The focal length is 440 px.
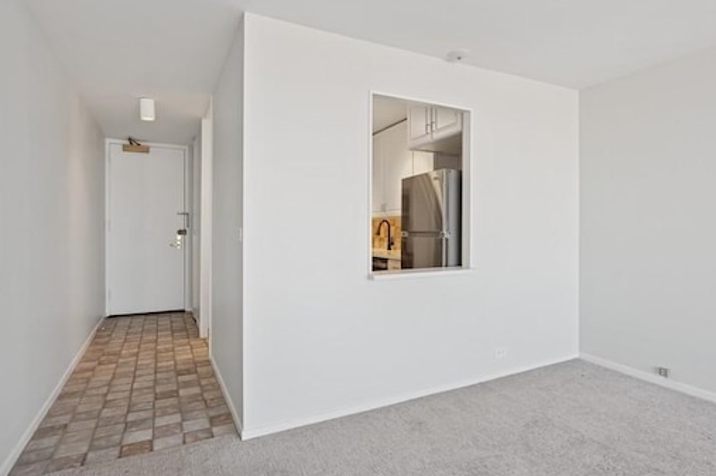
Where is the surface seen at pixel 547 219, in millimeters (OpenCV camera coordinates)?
(1635, -159, 3669)

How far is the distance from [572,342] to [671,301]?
93 centimetres

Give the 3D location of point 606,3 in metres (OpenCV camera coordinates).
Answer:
(1.37, -1.29, 2.32)

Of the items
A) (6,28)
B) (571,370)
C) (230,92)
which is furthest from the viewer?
(571,370)

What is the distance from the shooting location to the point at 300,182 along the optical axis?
264 cm

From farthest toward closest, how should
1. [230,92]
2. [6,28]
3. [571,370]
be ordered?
[571,370], [230,92], [6,28]

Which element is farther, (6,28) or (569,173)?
(569,173)

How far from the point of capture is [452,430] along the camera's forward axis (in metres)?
2.54

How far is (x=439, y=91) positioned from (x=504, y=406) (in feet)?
7.34

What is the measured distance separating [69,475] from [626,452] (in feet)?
9.19

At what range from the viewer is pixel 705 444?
232 centimetres

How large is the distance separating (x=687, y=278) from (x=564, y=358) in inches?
47.3

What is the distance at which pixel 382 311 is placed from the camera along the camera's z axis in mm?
2918

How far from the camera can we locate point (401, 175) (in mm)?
5061

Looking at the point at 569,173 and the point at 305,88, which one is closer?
the point at 305,88

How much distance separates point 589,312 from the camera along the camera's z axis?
3774 mm

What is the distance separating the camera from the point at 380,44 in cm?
287

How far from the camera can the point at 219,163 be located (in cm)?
350

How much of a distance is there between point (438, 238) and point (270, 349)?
181cm

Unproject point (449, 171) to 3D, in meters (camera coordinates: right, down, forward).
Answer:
(0.81, -0.58, 3.77)

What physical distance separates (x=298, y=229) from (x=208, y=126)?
2533 millimetres

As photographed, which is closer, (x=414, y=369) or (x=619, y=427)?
(x=619, y=427)

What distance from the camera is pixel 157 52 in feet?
10.1
